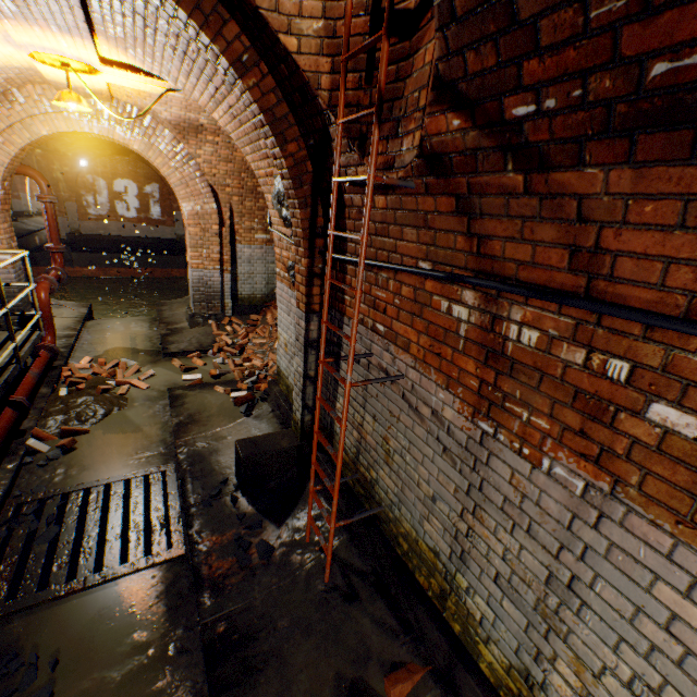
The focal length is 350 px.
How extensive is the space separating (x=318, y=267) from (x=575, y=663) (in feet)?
10.4

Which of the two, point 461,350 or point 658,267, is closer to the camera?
point 658,267

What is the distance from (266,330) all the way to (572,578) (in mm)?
7471

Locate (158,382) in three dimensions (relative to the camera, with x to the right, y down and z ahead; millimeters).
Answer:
(-3521, 636, 6457)

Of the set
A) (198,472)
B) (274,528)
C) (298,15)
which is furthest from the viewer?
(198,472)

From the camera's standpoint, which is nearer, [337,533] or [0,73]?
[337,533]

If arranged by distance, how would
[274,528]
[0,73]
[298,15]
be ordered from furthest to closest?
[0,73] > [274,528] > [298,15]

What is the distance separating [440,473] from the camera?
230 cm

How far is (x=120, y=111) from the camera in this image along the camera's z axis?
21.7 feet

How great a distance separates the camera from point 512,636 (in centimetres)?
192

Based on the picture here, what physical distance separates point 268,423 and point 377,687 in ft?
10.2

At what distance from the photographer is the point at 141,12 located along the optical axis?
3098 mm

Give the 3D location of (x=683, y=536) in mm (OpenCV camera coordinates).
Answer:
(1168, 655, 1216)

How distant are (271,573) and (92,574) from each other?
5.20ft

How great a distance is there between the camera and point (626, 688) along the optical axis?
56.2 inches

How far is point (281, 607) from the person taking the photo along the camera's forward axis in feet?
9.39

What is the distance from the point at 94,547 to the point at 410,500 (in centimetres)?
308

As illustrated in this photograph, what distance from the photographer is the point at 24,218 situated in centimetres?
2758

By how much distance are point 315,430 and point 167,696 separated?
2049 mm

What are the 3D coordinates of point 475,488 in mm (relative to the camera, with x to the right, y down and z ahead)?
(745, 822, 2047)

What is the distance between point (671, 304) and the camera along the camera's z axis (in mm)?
1135

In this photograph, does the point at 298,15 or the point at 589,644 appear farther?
the point at 298,15

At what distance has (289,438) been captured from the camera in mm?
4113
